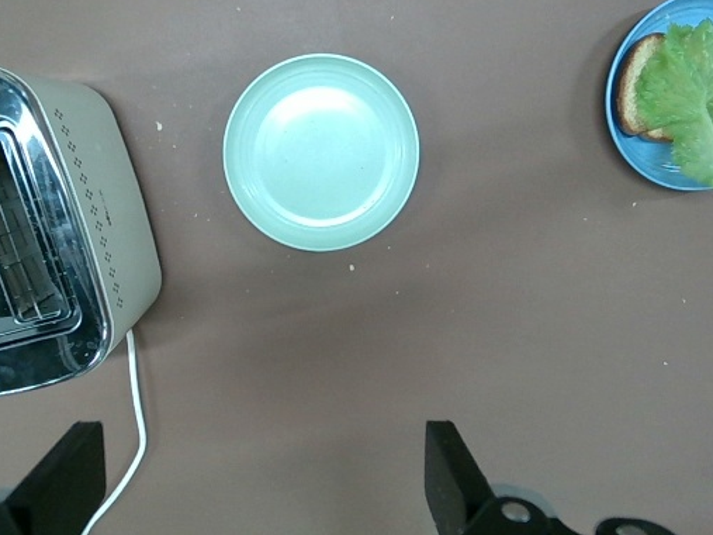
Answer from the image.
In the frame, is the blue plate at (319, 151) right or left of the jaws? Answer: right
Would moving right or moving left take the gripper away from the toaster? Answer: right
Would the fingertips move past the toaster with the gripper advancing 580 millimetres? Return a boolean. Answer: true
Is the gripper's fingertip position past the blue plate at (319, 151) after moving 200 millimetres forward? Return a boolean. Answer: false
